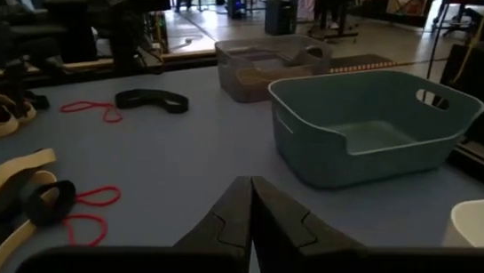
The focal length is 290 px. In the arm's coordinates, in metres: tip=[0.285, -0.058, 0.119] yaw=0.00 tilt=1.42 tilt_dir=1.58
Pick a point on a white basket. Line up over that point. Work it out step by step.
White basket: at (477, 220)
Going straight down, the gripper lands: below the image
Offset right in the image ≈ 0.137 m
Offset up in the image ≈ 0.039 m
Image right, in the arm's axes = (cos(yaw), sin(yaw)) = (cos(0.00), sin(0.00)) = (1.000, 0.000)
Image up, in the arm's axes = (-sin(yaw), cos(yaw)) = (0.000, 1.000)
Move = offset right × image right + offset up × image up = 0.137 × (1.000, 0.000) + 0.039 × (0.000, 1.000) = (0.137, 0.039) m
Target = tip + move = (0.285, -0.058) + (0.137, 0.039) = (0.422, -0.019) m
Length of the move = √(0.137² + 0.039²) = 0.142 m
Lined up already (within 0.02 m)? 0.142 ≥ 0.02, so no
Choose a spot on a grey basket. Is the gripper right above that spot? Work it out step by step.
Grey basket: at (361, 132)
Going straight down, the gripper lands: below the image
Offset right in the image ≈ 0.172 m
Offset up in the image ≈ 0.269 m
Image right, in the arm's axes = (cos(yaw), sin(yaw)) = (cos(0.00), sin(0.00)) = (1.000, 0.000)
Image up, in the arm's axes = (-sin(yaw), cos(yaw)) = (0.000, 1.000)
Move = offset right × image right + offset up × image up = 0.172 × (1.000, 0.000) + 0.269 × (0.000, 1.000) = (0.172, 0.269) m
Target = tip + move = (0.285, -0.058) + (0.172, 0.269) = (0.457, 0.211) m
Length of the move = √(0.172² + 0.269²) = 0.319 m
Lined up (within 0.02 m)? 0.319 ≥ 0.02, so no
